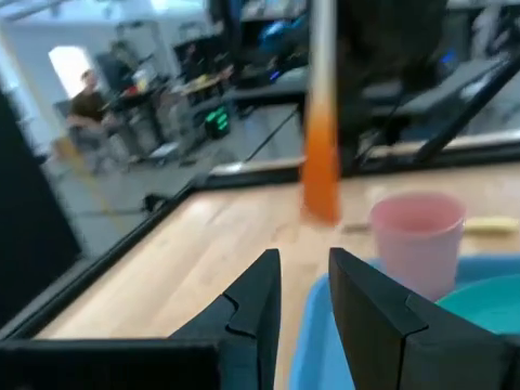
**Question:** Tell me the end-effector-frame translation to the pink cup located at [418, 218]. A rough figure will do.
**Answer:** 13 cm to the right; 8 cm down; 21 cm forward.

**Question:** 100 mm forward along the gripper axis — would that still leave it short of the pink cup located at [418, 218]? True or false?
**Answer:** True.

